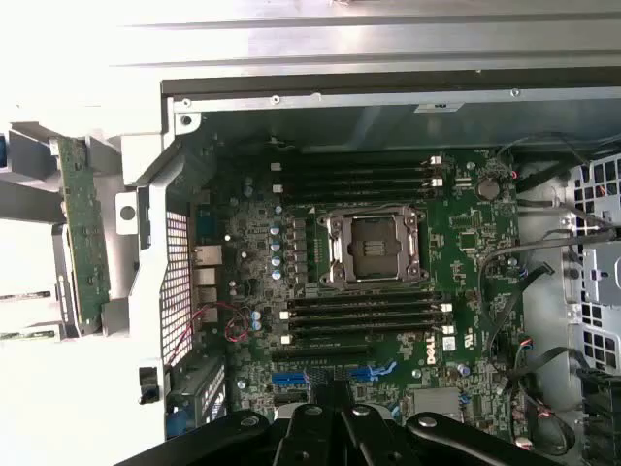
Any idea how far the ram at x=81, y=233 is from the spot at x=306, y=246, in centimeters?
18.9 cm
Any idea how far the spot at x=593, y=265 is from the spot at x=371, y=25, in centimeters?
31.5 cm
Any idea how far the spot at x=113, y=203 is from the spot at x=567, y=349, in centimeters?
45.1 cm
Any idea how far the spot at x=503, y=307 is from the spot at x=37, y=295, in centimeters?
43.4 cm
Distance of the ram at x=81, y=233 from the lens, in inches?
12.2 in
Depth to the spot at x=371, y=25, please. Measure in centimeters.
39.0 cm
